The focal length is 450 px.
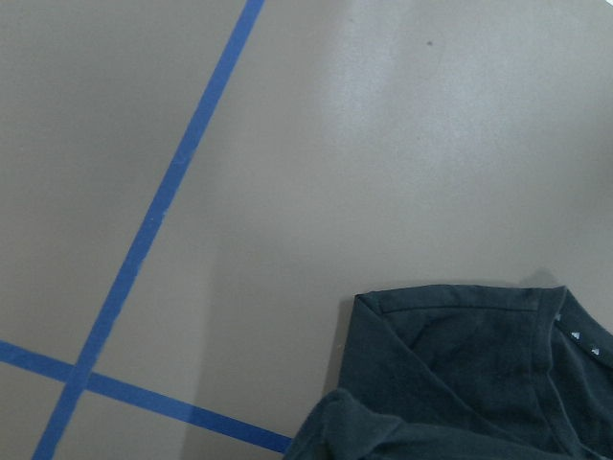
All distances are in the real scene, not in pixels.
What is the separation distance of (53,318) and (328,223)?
166 mm

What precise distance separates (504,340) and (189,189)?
0.23 meters

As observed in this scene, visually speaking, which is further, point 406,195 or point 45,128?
point 406,195

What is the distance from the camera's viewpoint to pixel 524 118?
1.090 feet

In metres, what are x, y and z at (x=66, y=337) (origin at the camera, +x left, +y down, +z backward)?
(0.131, 0.057, -0.242)

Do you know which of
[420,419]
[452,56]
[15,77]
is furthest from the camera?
[452,56]

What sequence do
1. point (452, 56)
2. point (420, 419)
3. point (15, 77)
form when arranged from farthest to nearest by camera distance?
point (452, 56) → point (420, 419) → point (15, 77)

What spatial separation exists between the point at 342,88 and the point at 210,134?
9.4 centimetres

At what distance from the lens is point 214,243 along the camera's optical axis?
267mm

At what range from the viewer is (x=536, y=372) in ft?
1.01

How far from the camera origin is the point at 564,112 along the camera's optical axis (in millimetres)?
342

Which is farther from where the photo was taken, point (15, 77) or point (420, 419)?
point (420, 419)

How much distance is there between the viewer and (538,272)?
32.2 centimetres

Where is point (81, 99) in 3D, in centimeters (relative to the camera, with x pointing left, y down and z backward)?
(13.0, -7.7, -25.6)

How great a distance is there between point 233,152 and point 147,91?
0.201 ft

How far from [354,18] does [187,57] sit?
0.385 feet

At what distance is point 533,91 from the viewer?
337 mm

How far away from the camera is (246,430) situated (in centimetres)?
26.2

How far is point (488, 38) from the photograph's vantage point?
0.33 metres

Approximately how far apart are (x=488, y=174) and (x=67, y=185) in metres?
0.27

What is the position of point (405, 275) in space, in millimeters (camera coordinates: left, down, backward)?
(-66, 29, -296)

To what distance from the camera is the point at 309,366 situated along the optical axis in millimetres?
275

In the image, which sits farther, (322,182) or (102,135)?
(322,182)
